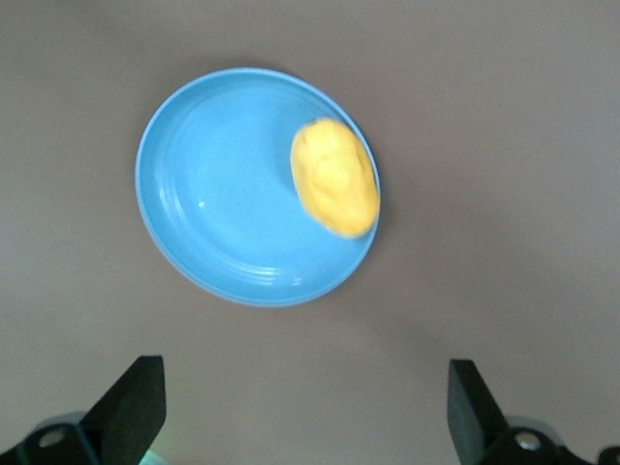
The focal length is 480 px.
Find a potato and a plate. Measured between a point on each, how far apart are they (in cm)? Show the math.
Potato: at (336, 177), depth: about 32.8 cm
Plate: at (233, 222), depth: about 40.3 cm
Difference across the image: about 9.3 cm
Depth difference = 40.3 - 32.8 = 7.5 cm
Distance = sqrt(difference across the image^2 + depth difference^2) = sqrt(9.3^2 + 7.5^2) = 11.9 cm
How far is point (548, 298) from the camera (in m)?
0.404
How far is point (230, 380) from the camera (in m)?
0.466
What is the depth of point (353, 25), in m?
0.348
